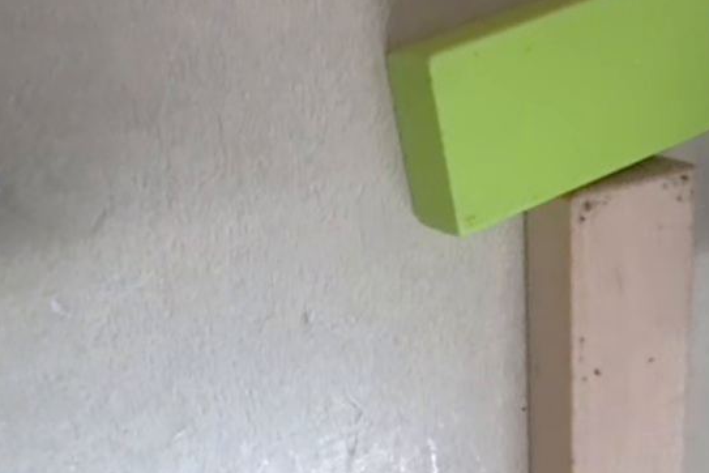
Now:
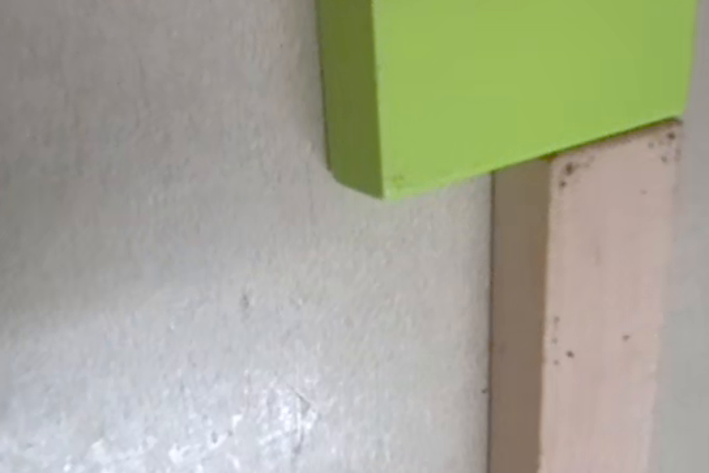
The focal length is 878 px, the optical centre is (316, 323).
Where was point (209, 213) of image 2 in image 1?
[275, 242]
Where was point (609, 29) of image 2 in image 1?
[620, 85]
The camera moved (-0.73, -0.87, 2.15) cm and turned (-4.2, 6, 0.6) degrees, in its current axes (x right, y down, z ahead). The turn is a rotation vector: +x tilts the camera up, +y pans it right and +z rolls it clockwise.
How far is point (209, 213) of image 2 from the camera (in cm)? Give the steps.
Same point in image 1: (275, 242)
Lens distortion: small, but non-square pixels can throw off triangulation
Depth by eye ≈ 11.8 cm
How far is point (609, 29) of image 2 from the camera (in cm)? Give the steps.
Same point in image 1: (620, 85)
Lens distortion: small, but non-square pixels can throw off triangulation
Depth by eye ≈ 12.6 cm
